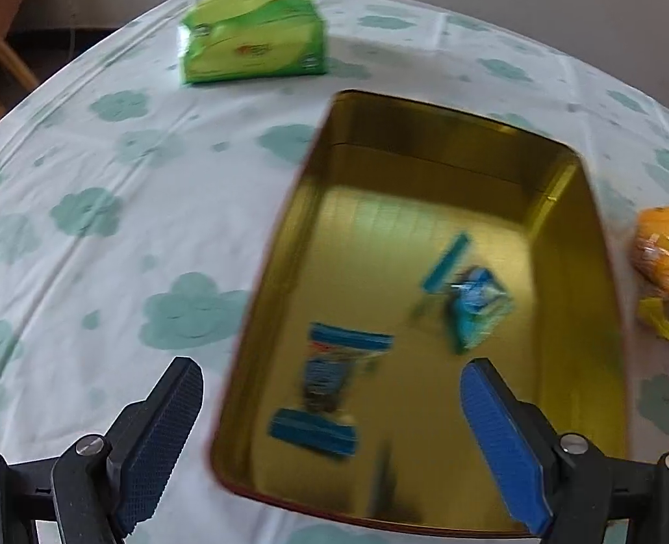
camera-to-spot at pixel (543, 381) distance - 19.7 centimeters
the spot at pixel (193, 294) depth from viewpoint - 21.3 centimeters
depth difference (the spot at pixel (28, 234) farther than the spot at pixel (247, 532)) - 7.5 centimeters
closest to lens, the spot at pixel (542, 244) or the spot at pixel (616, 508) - the spot at pixel (616, 508)
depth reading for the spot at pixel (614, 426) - 14.2 centimeters
